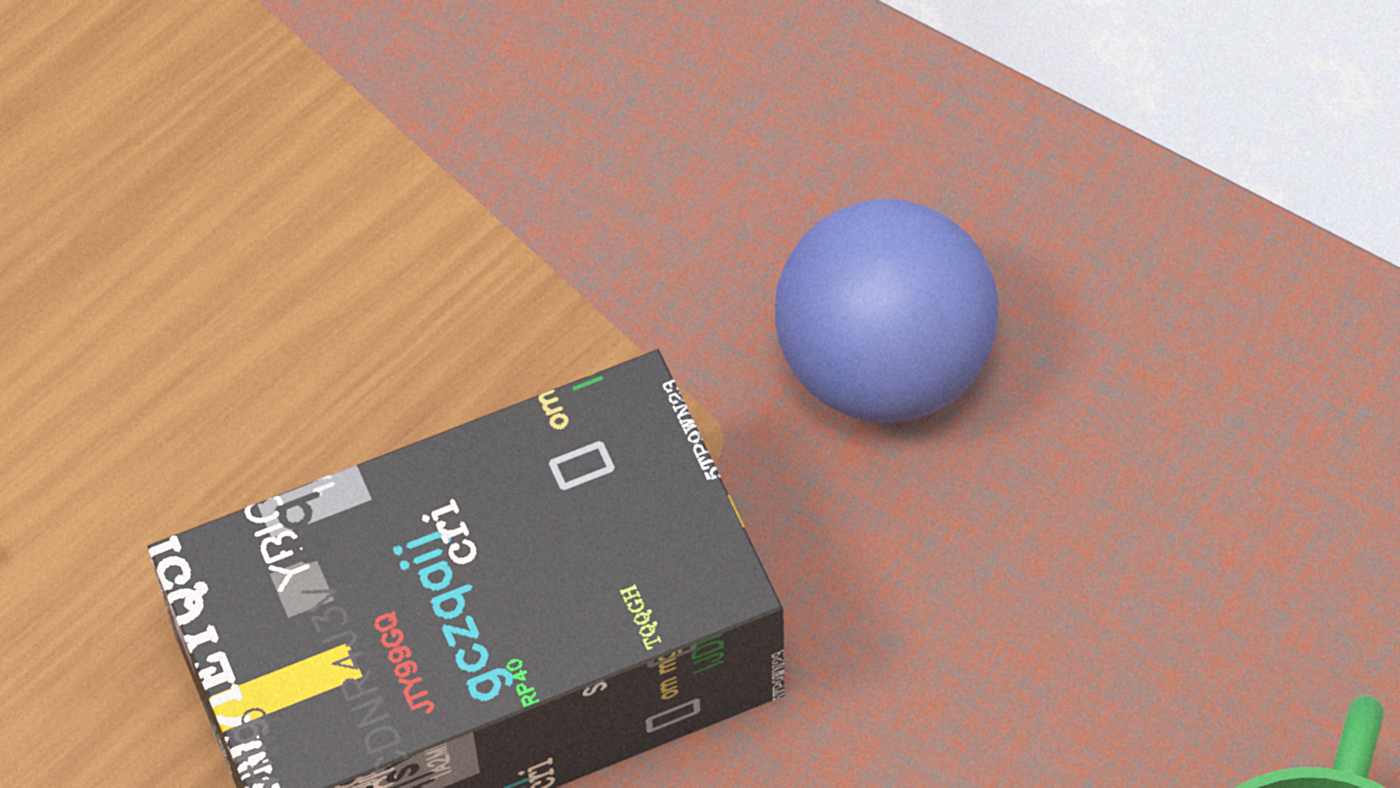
(1) Check whether the distance from the camera to the box @ (482, 602) is below 180 cm.
A: No
B: Yes
Solution: B
(2) Can you tell me whether the ball @ (886, 310) or pixel (1228, 121) is closer to the camera?
A: the ball @ (886, 310)
B: pixel (1228, 121)
Solution: A
(3) Pixel (1371, 784) nearer to the lens than pixel (633, 64)?
A: Yes
B: No
Solution: A
(4) From this vantage point, how far off is pixel (216, 585)?
A: 125 cm
B: 404 cm
C: 727 cm
D: 225 cm
Solution: A
(5) Using depth, how far is pixel (336, 758) from the box @ (482, 602)?
A: 6 cm
B: 25 cm
C: 12 cm
Solution: A
(6) What's the depth to pixel (56, 726)?
A: 87 cm
B: 130 cm
C: 193 cm
Solution: B
(7) So how far is the ball @ (886, 310) from pixel (56, 726)?
A: 15 cm
B: 27 cm
Solution: B
